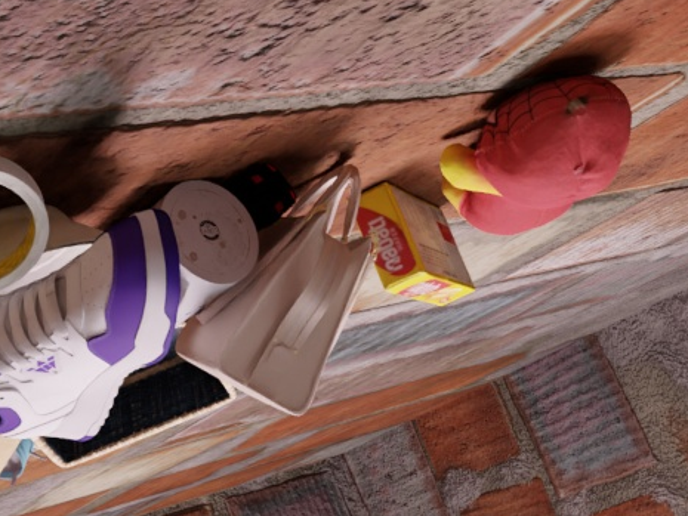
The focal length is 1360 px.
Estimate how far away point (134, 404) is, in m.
1.198
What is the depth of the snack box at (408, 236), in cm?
126.5
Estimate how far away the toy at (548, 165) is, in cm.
111.2
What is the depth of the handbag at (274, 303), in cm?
106.4
